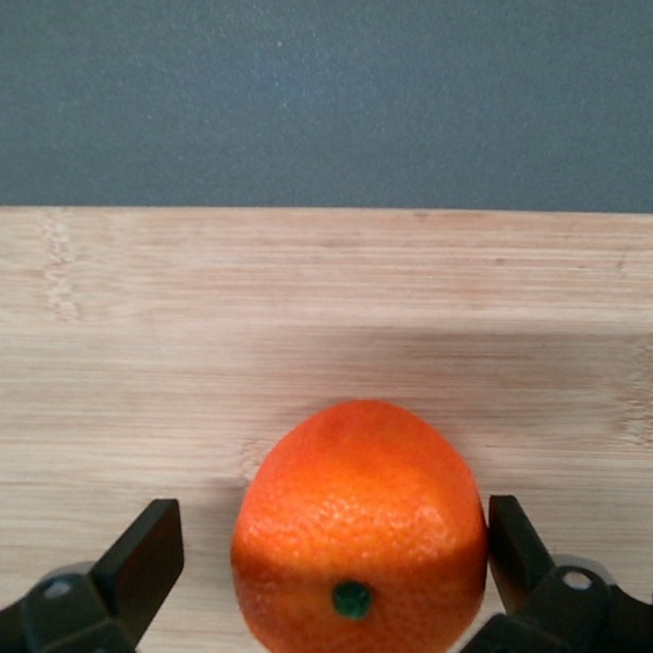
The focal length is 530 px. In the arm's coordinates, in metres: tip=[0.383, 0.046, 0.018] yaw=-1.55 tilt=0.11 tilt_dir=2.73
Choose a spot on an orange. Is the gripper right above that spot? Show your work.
Orange: pixel (358, 551)
Where the gripper would land: (337, 531)
Error right in the picture ≈ 0.010 m
Error up in the picture ≈ 0.022 m (measured in the arm's xy plane; from this camera angle, the point appears below the landing spot)
Picture right, in the arm's axes = (cos(yaw), sin(yaw)) = (cos(-1.55), sin(-1.55)) = (0.021, -1.000)
Picture up, in the arm's axes = (-sin(yaw), cos(yaw)) = (1.000, 0.021)
Move = error right * picture right + error up * picture up = 0.010 * (0.021, -1.000) + 0.022 * (1.000, 0.021) = (0.022, -0.010) m
Target = tip + move = (0.383, 0.046) + (0.022, -0.010) = (0.405, 0.036) m
Distance to move = sqrt(0.022^2 + (-0.010)^2) = 0.024 m
Lined up (within 0.02 m)? 0.024 >= 0.02, so no
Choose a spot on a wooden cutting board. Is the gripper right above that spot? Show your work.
Wooden cutting board: pixel (125, 354)
Where the gripper would land: (337, 531)
Error right in the picture ≈ -0.067 m
Error up in the picture ≈ 0.055 m
Picture right, in the arm's axes = (cos(yaw), sin(yaw)) = (cos(-1.55), sin(-1.55)) = (0.021, -1.000)
Picture up, in the arm's axes = (-sin(yaw), cos(yaw)) = (1.000, 0.021)
Move = error right * picture right + error up * picture up = -0.067 * (0.021, -1.000) + 0.055 * (1.000, 0.021) = (0.054, 0.068) m
Target = tip + move = (0.383, 0.046) + (0.054, 0.068) = (0.437, 0.114) m
Distance to move = sqrt(0.054^2 + 0.068^2) = 0.087 m
Lined up (within 0.02 m)? 0.087 >= 0.02, so no
